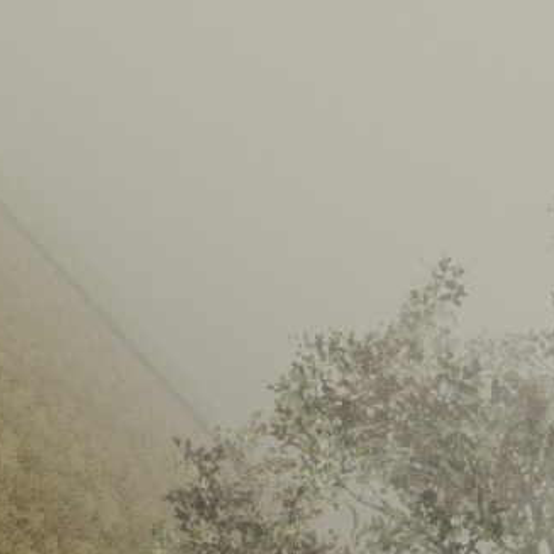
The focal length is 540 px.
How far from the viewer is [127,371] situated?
2708cm

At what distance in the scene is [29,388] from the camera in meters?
13.6

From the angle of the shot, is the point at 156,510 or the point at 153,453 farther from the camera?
the point at 153,453

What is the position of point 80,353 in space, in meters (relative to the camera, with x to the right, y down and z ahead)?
(-8.30, 3.21, 21.86)

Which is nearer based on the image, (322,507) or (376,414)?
(322,507)

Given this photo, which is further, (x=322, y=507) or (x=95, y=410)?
(x=95, y=410)

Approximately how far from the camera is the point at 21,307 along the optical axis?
17.9 m

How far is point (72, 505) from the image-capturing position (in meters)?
11.8

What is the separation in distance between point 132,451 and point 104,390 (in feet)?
11.5

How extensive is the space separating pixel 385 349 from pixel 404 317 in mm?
5767

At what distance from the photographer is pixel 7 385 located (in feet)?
41.9

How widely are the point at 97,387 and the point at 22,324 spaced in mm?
3535

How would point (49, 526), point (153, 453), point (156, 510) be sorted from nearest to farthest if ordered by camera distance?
point (49, 526) < point (156, 510) < point (153, 453)

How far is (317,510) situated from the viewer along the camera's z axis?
8191 millimetres

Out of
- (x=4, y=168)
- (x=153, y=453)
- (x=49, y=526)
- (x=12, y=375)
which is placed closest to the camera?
(x=49, y=526)

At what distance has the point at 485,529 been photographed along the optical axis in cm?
813

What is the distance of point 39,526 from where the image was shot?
910 centimetres

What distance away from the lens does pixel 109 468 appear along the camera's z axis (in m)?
15.3

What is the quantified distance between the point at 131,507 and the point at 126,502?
2.40 ft

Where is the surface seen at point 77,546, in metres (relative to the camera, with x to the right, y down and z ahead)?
(-3.96, 5.30, 10.20)
